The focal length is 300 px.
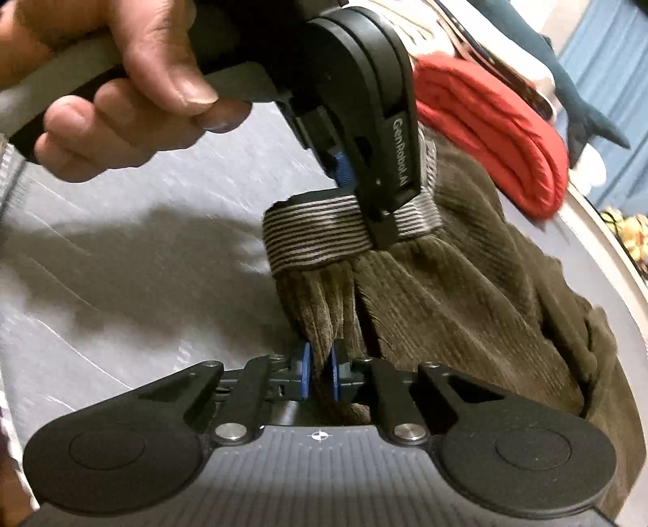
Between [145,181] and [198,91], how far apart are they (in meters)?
0.199

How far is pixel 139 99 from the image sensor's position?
3.54 inches

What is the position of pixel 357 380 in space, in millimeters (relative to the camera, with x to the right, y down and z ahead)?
(11, 35, 94)

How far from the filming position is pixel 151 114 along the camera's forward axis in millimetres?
98

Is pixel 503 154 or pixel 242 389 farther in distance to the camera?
pixel 503 154

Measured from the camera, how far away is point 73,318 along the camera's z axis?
0.145m

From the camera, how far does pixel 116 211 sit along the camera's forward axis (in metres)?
0.209

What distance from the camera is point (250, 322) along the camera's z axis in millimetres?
200

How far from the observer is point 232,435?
0.055m

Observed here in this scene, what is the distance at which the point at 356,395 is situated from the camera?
9.3 cm

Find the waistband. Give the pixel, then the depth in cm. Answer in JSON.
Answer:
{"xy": [316, 239], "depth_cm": 16.9}

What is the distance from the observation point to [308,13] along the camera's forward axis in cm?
7.6

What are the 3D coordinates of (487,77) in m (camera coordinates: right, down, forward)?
(0.473, -0.565, 0.643)

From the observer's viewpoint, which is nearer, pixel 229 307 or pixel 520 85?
pixel 229 307

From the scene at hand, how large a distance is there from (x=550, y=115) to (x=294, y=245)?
0.966 metres

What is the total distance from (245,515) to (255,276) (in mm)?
198

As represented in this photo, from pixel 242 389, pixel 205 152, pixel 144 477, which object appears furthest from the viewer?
pixel 205 152

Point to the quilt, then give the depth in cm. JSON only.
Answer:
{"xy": [493, 134], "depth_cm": 67.7}

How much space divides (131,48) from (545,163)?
85.9cm
